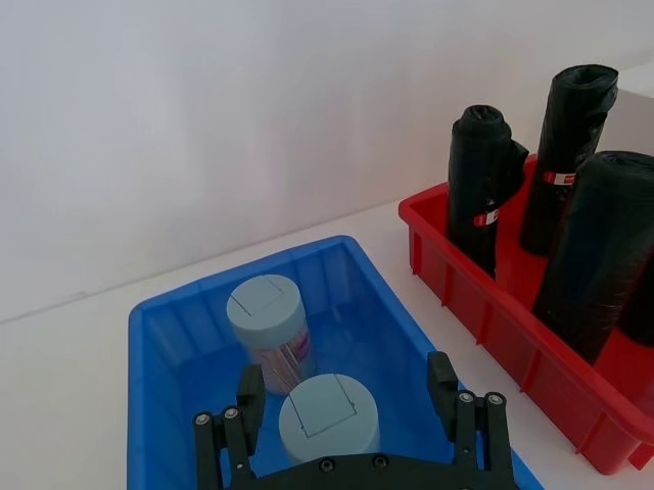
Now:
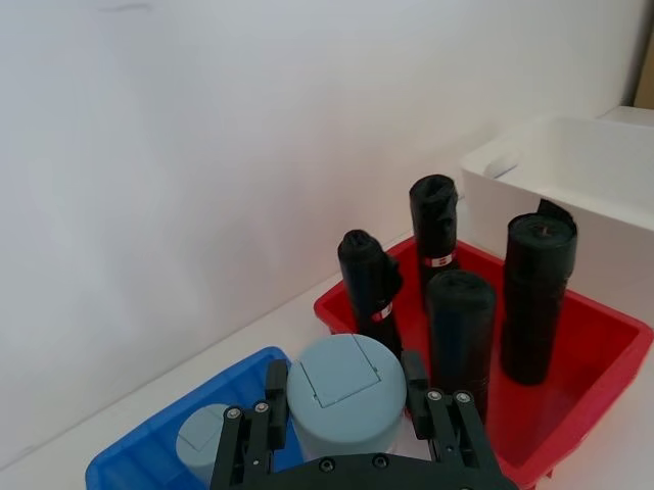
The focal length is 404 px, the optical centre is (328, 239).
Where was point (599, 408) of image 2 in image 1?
out of view
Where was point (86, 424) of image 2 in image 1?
[137, 284]
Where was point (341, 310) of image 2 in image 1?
[432, 216]
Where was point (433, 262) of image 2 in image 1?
[557, 179]
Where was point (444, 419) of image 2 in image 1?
on the gripper
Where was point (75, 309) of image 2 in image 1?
[143, 155]
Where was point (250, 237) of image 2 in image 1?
[339, 121]
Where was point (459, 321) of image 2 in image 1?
[622, 211]
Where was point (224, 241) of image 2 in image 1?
[310, 118]
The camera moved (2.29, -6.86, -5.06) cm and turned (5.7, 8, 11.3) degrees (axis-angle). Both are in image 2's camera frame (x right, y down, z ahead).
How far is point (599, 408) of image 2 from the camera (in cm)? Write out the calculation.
Match in image 1: out of view, so can't triangulate
Depth by eye ≈ 27.1 cm
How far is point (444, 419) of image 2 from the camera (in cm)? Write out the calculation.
Match in image 1: it moves with the camera, so can't triangulate
Depth by eye ≈ 14.9 cm
